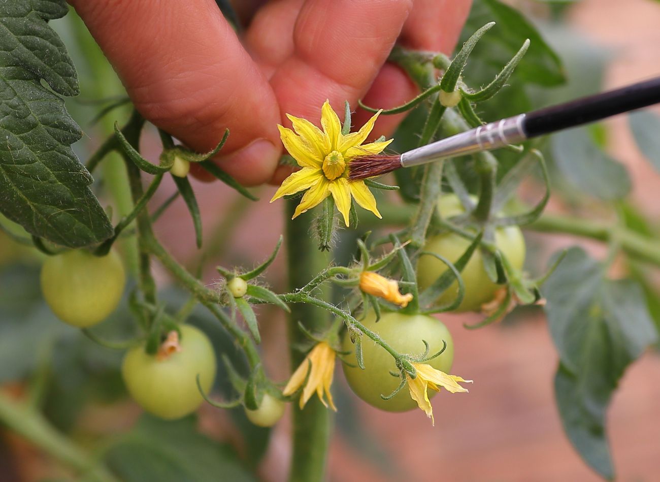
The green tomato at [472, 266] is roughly 1.1 inches across.
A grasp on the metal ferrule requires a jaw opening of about 0.2 inches.
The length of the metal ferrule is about 1.1 inches.
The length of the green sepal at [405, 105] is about 0.7 inches.
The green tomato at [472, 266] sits 10.1 inches from the camera.
